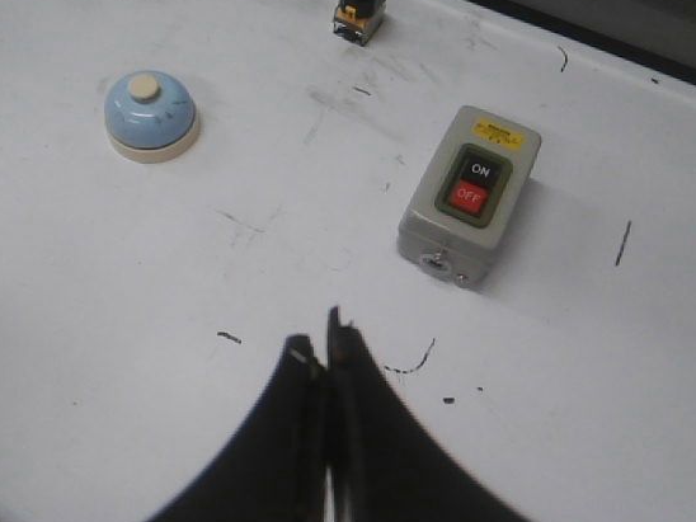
[request] Grasp planning: width of the switch box at (454, 224)?
[reply] Around 54 mm
[request] How far away from the viewer does the switch box at (454, 224) sit?
[reply] Around 353 mm
[request] Actual length of the switch box at (454, 224), please.
[reply] Around 106 mm
